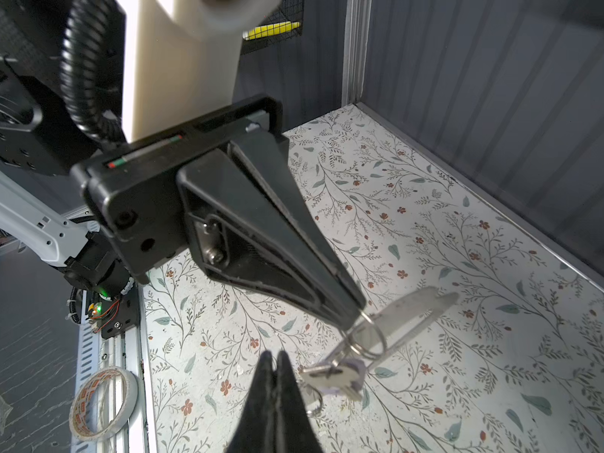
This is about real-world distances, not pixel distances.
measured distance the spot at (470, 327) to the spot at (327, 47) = 712 mm
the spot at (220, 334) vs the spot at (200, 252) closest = the spot at (200, 252)
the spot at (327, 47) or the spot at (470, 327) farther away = the spot at (327, 47)
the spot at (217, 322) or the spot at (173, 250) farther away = the spot at (217, 322)
